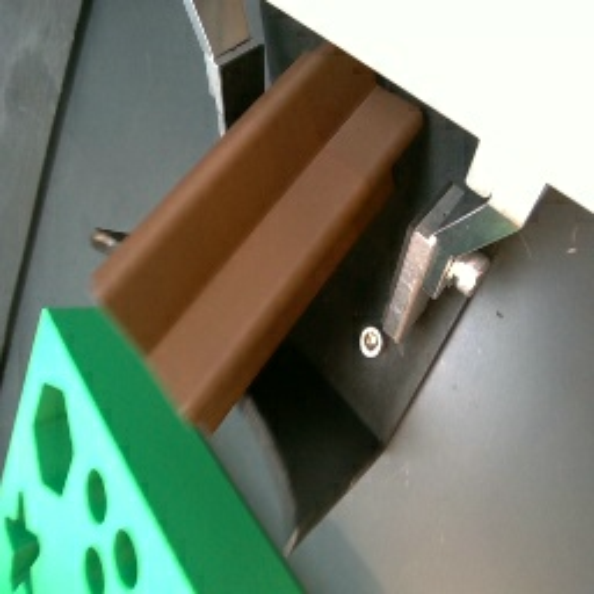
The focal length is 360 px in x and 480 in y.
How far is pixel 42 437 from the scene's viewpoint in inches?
9.26

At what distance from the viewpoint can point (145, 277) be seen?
89mm

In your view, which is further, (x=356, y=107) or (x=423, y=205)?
(x=423, y=205)

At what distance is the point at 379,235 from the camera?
0.152 metres

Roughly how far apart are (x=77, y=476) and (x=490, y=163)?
22.5cm

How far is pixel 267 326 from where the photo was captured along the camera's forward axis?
0.097 m

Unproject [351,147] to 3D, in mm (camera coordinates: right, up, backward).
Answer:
(19, 36, -115)

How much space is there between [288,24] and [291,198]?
2.90 inches

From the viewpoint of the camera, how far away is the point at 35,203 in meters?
0.326

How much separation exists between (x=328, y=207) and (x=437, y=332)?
6.3 centimetres

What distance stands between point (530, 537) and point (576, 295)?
0.066 m

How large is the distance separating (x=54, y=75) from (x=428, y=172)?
1.015 ft

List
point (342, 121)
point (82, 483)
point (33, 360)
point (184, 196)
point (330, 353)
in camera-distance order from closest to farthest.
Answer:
point (184, 196), point (342, 121), point (330, 353), point (82, 483), point (33, 360)

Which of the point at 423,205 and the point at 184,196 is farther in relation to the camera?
the point at 423,205

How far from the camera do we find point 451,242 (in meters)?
0.099

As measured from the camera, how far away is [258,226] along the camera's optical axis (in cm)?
10.7

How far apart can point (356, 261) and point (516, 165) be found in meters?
0.078

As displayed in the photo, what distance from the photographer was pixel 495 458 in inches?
5.28

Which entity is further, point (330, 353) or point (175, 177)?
point (175, 177)

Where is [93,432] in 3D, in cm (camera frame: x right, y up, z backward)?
(-10.4, -5.3, -19.2)

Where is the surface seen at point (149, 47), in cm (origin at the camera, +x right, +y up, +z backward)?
(-9.7, 13.0, -24.8)

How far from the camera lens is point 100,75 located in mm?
281

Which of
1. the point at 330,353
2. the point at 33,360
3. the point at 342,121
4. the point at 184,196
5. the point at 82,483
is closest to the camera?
the point at 184,196
